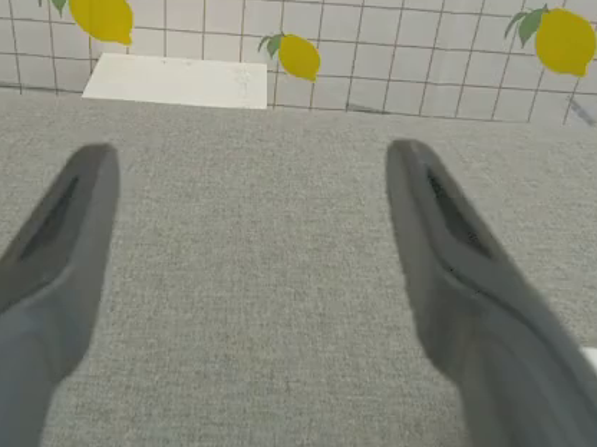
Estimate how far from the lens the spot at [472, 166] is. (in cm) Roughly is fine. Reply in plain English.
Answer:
From the viewpoint of this photo, the spot at [472, 166] is 36 cm away.
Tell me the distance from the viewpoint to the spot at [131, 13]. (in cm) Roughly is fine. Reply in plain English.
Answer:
The camera sees the spot at [131, 13] at a depth of 84 cm.
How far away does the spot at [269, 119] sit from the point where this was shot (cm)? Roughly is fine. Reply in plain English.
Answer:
The camera is separated from the spot at [269, 119] by 39 cm.
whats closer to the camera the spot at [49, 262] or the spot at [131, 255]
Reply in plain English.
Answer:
Between the spot at [49, 262] and the spot at [131, 255], the one that comes first in depth is the spot at [49, 262].
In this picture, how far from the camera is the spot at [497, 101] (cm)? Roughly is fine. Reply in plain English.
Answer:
The estimated depth of the spot at [497, 101] from the camera is 95 cm.
